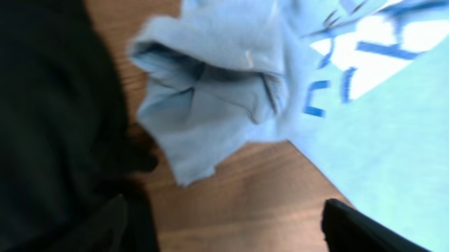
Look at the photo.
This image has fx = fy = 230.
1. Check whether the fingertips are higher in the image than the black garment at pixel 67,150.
no
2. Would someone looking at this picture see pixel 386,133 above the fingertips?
yes
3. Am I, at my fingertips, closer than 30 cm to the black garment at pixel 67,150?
yes
